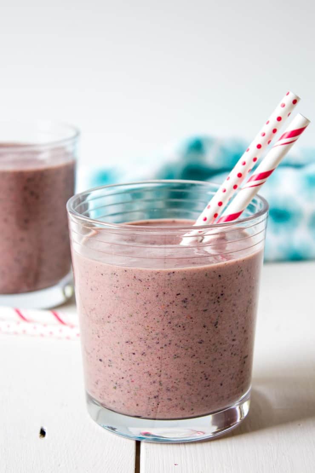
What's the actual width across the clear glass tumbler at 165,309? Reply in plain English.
The width of the clear glass tumbler at 165,309 is 3.0 inches.
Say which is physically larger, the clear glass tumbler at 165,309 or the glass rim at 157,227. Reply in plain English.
Between the glass rim at 157,227 and the clear glass tumbler at 165,309, the physically larger object is the clear glass tumbler.
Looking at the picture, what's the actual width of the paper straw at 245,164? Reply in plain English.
In reality, the paper straw at 245,164 is 0.3 inches wide.
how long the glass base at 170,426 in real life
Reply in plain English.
Based on the photo, the length of the glass base at 170,426 is estimated at 2.6 inches.
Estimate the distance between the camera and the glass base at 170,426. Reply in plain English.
The camera's distance to the glass base at 170,426 comes out to 16.8 inches.
